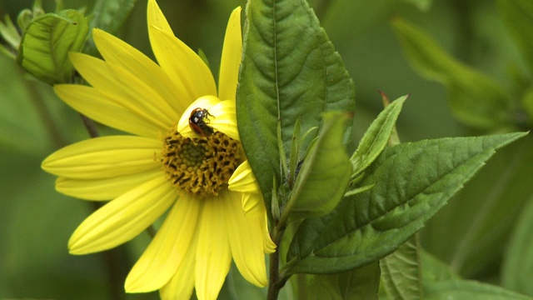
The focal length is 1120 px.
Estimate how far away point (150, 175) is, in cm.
26.0
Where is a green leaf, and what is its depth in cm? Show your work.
Position in the image: (391, 202)
Opposite edges: (287, 272), (522, 132)
Size in pixels = √((522 − 287)² + (272 − 132)²) = 274 px
Real size ≈ 5.2 cm
Distance from the camera = focal length × real size ÷ size in pixels = 1120 × 5.2 ÷ 274 = 21.3 cm
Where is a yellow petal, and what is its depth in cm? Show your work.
Position in the image: (104, 157)
Opposite edges: (42, 164), (160, 150)
Size in pixels = √((160 − 42)² + (164 − 150)²) = 119 px
Real size ≈ 2.6 cm
Distance from the camera = focal length × real size ÷ size in pixels = 1120 × 2.6 ÷ 119 = 24.5 cm
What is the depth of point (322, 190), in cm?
20.4
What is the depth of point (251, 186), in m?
0.218
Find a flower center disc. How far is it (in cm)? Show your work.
Position in the image: (200, 162)
Opposite edges: (161, 161), (240, 162)
Size in pixels = √((240 − 161)² + (162 − 161)²) = 79 px
Real size ≈ 1.8 cm
Distance from the camera = focal length × real size ÷ size in pixels = 1120 × 1.8 ÷ 79 = 25.5 cm
